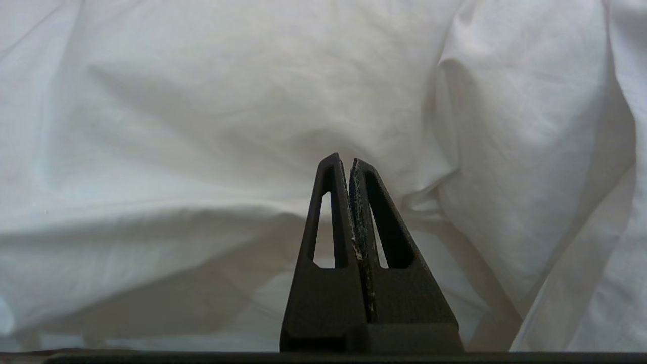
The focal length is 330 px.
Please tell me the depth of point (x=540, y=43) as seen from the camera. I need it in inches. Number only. 5.8
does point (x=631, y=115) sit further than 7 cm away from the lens Yes
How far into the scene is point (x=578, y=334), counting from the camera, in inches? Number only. 5.6
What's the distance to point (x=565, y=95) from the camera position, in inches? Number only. 5.8
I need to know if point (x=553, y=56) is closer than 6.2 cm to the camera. No
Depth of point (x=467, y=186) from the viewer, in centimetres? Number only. 18.1
